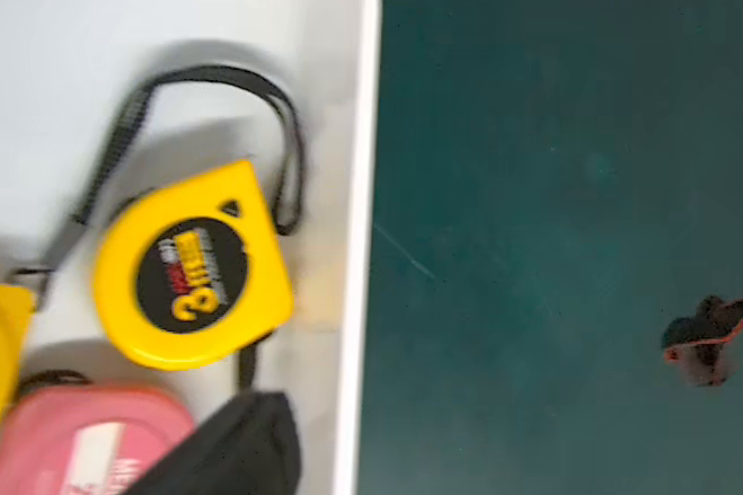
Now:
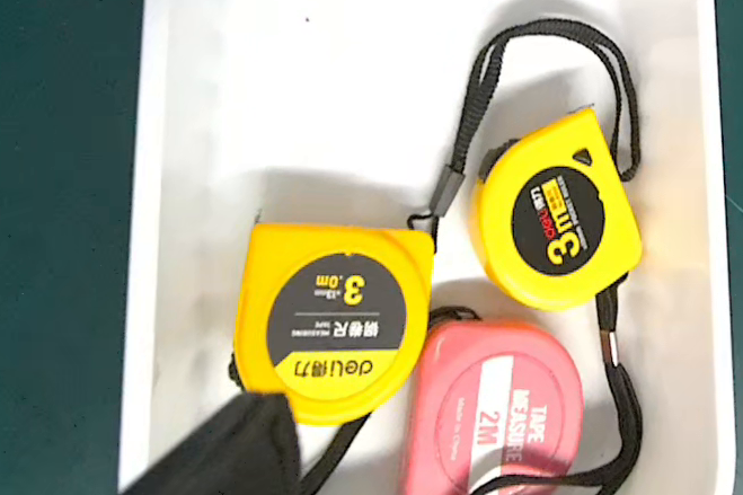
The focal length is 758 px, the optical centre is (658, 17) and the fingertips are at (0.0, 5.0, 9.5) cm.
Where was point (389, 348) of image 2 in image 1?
out of view
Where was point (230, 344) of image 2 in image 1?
out of view
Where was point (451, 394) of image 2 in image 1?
[35, 467]
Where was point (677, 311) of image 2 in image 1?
[315, 367]
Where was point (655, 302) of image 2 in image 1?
[300, 359]
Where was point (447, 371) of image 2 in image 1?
[33, 441]
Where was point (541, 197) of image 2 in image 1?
[173, 250]
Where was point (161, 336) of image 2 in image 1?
out of view
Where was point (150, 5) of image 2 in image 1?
out of view
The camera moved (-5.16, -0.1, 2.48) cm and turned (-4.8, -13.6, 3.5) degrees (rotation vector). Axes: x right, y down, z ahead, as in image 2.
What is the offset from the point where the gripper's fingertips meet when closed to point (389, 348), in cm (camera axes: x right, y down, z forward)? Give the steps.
In image 1: out of view, so can't triangulate
Estimated depth ≈ 23.2 cm
Right of the camera ≈ -8.2 cm
Down from the camera ≈ 9.5 cm
From the fingertips = (right, down, depth) − fingertips = (-8.2, 9.5, 23.2) − (0.0, 5.0, 9.5) = (-8.2, 4.5, 13.7) cm
Would the fingertips close on that exact spot? no
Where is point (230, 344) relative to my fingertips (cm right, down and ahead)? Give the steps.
In image 1: out of view, so can't triangulate
Estimated depth ≈ 22.6 cm
Right of the camera ≈ -12.8 cm
Down from the camera ≈ 9.1 cm
From the fingertips = (right, down, depth) − fingertips = (-12.8, 9.1, 22.6) − (0.0, 5.0, 9.5) = (-12.8, 4.1, 13.1) cm
Would the fingertips close on that exact spot? no
